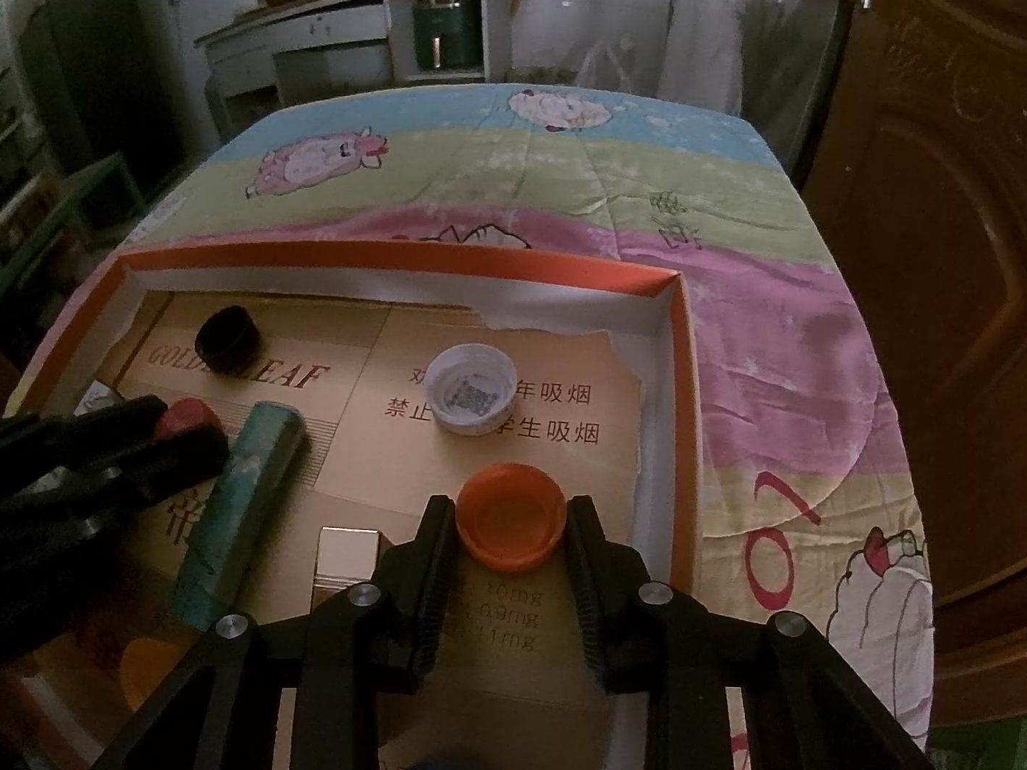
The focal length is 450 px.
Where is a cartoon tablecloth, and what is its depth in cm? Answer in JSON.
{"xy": [741, 244], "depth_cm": 21.4}
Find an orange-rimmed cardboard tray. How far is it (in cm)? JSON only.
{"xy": [683, 404], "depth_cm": 12.3}
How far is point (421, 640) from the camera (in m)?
0.07
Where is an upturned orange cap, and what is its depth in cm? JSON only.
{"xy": [512, 522], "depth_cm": 11.7}
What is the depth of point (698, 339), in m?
0.17
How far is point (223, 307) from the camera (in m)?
0.19
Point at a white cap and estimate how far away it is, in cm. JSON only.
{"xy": [472, 387], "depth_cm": 14.6}
